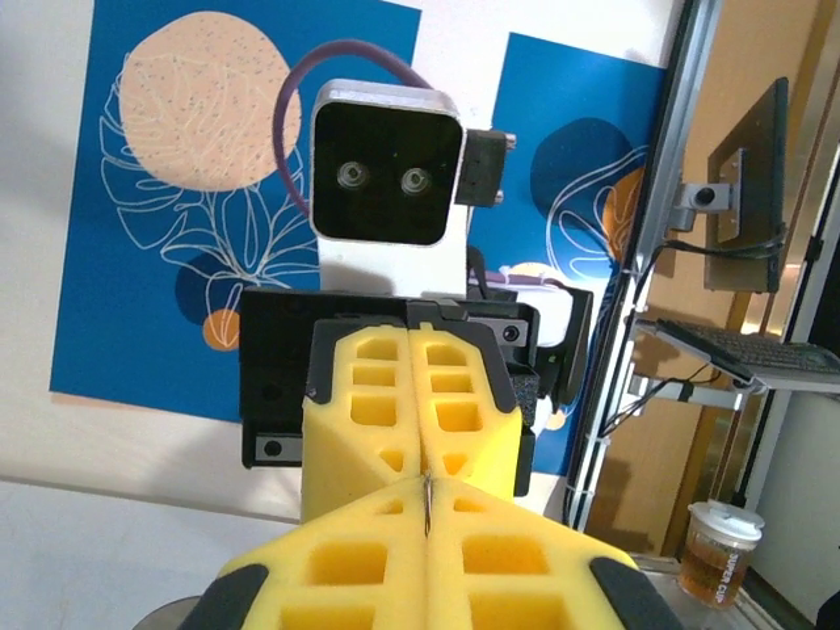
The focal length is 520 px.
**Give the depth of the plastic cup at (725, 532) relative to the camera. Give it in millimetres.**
Close to 726 millimetres.

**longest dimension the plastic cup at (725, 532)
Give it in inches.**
around 5.7 inches

